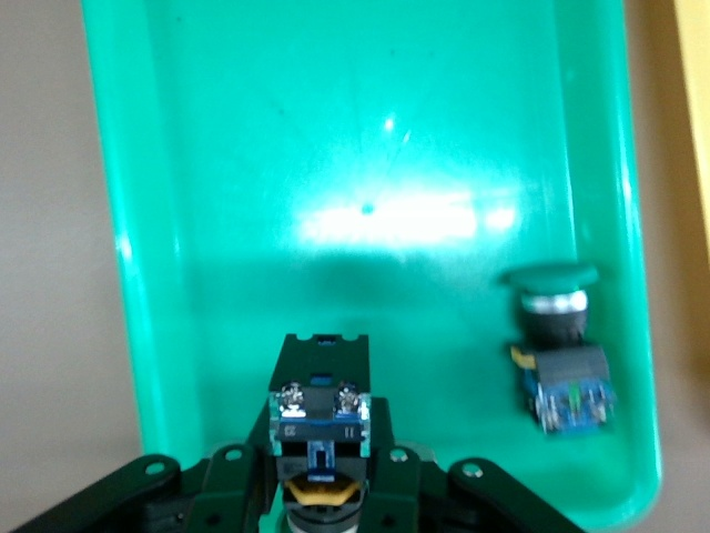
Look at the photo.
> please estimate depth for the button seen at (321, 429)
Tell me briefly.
Roughly 11.6 centimeters from the viewpoint.
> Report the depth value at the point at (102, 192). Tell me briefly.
Estimated at 23.5 centimeters.
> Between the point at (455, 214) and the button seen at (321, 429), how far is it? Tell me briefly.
About 14.4 centimeters.
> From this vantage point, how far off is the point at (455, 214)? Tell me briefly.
It's about 22.5 centimeters away.
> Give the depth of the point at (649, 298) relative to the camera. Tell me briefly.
I'd estimate 22.2 centimeters.
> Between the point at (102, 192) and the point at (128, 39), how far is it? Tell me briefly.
It comes to 8.1 centimeters.
